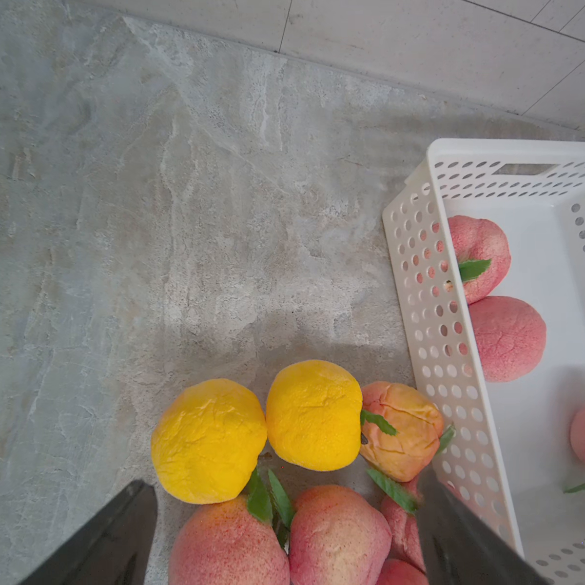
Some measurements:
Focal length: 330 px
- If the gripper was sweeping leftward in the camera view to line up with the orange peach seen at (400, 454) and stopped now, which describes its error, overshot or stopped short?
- overshot
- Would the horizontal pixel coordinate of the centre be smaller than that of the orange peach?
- yes
